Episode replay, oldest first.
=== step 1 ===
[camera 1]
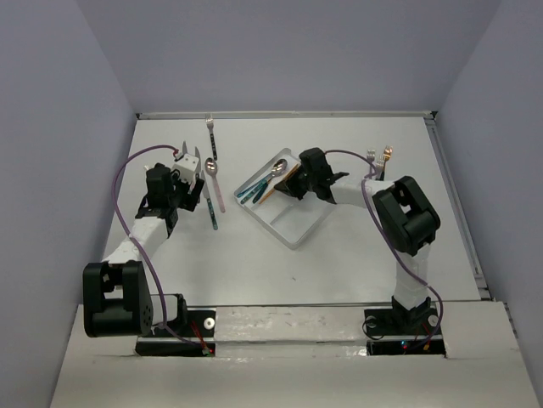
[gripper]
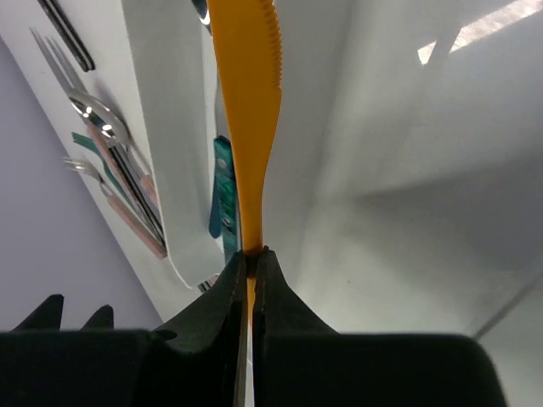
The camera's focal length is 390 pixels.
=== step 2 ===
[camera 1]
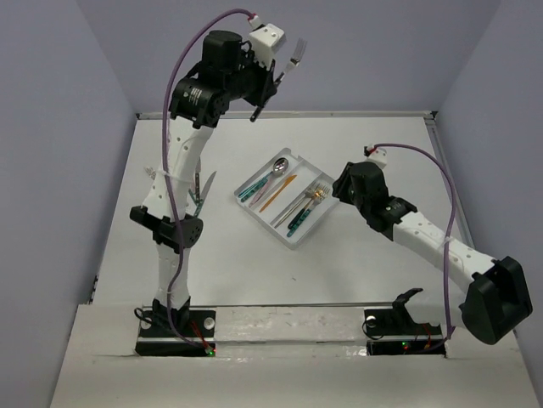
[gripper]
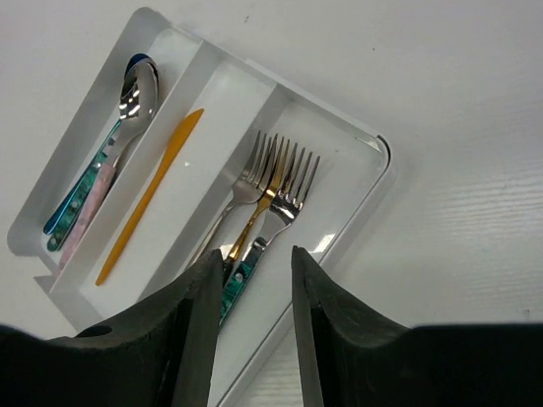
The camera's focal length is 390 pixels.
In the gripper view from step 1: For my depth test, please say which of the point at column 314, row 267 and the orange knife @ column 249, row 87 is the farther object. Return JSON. {"estimate": "point at column 314, row 267"}
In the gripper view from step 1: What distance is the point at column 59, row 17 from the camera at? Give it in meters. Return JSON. {"estimate_m": 0.305}
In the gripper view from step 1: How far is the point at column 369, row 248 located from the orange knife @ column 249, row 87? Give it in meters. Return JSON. {"estimate_m": 0.088}
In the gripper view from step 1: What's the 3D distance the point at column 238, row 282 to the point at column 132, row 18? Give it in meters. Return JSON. {"estimate_m": 0.111}
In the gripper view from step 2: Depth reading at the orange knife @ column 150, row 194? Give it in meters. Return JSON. {"estimate_m": 0.351}
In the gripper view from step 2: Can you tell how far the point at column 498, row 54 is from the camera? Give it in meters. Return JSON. {"estimate_m": 0.264}
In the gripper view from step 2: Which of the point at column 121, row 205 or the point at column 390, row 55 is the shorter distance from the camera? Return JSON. {"estimate": "point at column 390, row 55"}
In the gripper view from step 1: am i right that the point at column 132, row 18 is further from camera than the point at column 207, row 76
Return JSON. {"estimate": false}
